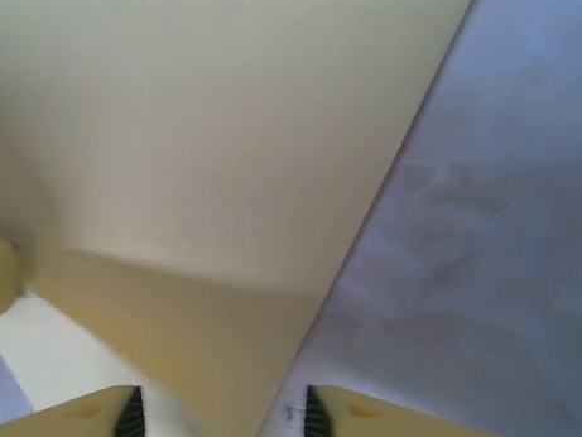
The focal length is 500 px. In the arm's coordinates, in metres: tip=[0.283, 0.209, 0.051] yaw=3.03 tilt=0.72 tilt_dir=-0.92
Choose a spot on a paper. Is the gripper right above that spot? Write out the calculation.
Paper: at (256, 83)
Where the gripper would land: (306, 364)
Offset right in the image ≈ -0.006 m
Offset up in the image ≈ 0.070 m
Image right, in the arm's axes = (cos(yaw), sin(yaw)) = (cos(3.03), sin(3.03)) = (-0.994, 0.111)
Image up, in the arm's axes = (-sin(yaw), cos(yaw)) = (-0.111, -0.994)
Move = offset right · image right + offset up · image up = -0.006 · (-0.994, 0.111) + 0.070 · (-0.111, -0.994) = (-0.002, -0.070) m
New position = tip + move = (0.283, 0.209) + (-0.002, -0.070) = (0.281, 0.139) m
Distance to move = √((-0.002)² + (-0.070)²) = 0.070 m
Lined up (within 0.02 m)? 0.070 ≥ 0.02, so no
